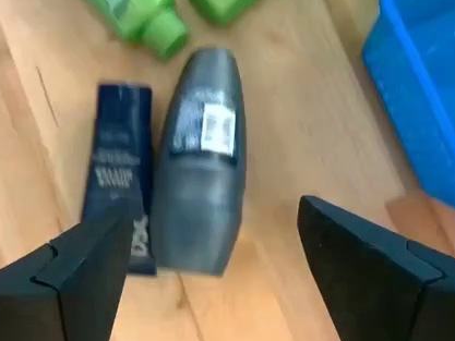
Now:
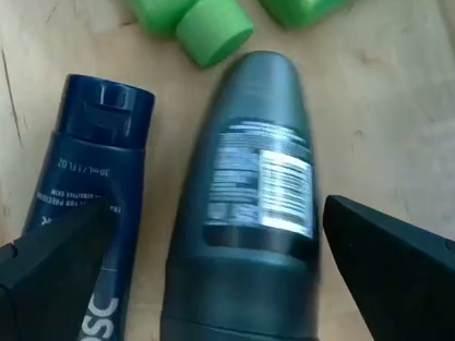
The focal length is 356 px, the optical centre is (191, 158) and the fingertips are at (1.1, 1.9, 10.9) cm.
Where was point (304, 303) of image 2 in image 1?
[233, 187]
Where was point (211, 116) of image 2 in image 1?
[177, 91]
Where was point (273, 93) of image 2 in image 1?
[218, 73]
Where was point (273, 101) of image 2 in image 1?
[218, 78]
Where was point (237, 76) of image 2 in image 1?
[194, 66]
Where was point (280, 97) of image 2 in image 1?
[223, 75]
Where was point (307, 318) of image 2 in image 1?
[234, 197]
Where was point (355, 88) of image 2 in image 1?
[268, 60]
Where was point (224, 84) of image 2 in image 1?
[185, 71]
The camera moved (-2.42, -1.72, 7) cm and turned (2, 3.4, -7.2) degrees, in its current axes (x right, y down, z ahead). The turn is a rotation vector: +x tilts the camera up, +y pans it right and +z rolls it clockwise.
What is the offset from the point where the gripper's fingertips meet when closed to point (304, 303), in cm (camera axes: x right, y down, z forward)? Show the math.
Same point in image 1: (233, 187)
Lens distortion: small
With the camera's turn undone = (233, 187) rotated by (-2, -3.4, 7.2) degrees = (207, 203)
Disparity in y = 203 - 303 = -100 px
Pixels from centre = 203 - 158 = 45 px
Depth = (focal length · move down - pixels from centre · move ahead) / disparity = (356 · (-1.72) - 45 · 7) / (-100) = (-612.32 - 315) / (-100) = -927.32 / (-100) = 9.3 cm
Right of the camera = (x - centre x) · depth / focal length = (304 - 191) · 9.3 / 356 = 3.0 cm
Down from the camera = (y - centre y) · depth / focal length = (303 - 158) · 9.3 / 356 = 3.8 cm
From the fingertips = (right, down, depth) - fingertips = (3.0, 3.8, 9.3) - (1.1, 1.9, 10.9) = (1.9, 1.9, -1.6) cm
Between the fingers? maybe
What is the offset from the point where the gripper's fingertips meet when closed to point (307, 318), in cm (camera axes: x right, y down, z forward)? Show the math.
Same point in image 1: (234, 197)
Lens distortion: small
With the camera's turn undone = (234, 197) rotated by (-2, -3.4, 7.2) degrees = (207, 213)
Disparity in y = 213 - 318 = -105 px
Pixels from centre = 213 - 158 = 55 px
Depth = (focal length · move down - pixels from centre · move ahead) / disparity = (356 · (-1.72) - 55 · 7) / (-105) = (-612.32 - 385) / (-105) = -997.32 / (-105) = 9.5 cm
Right of the camera = (x - centre x) · depth / focal length = (307 - 191) · 9.5 / 356 = 3.1 cm
Down from the camera = (y - centre y) · depth / focal length = (318 - 158) · 9.5 / 356 = 4.3 cm
From the fingertips = (right, down, depth) - fingertips = (3.1, 4.3, 9.5) - (1.1, 1.9, 10.9) = (2.0, 2.4, -1.4) cm
Between the fingers? maybe
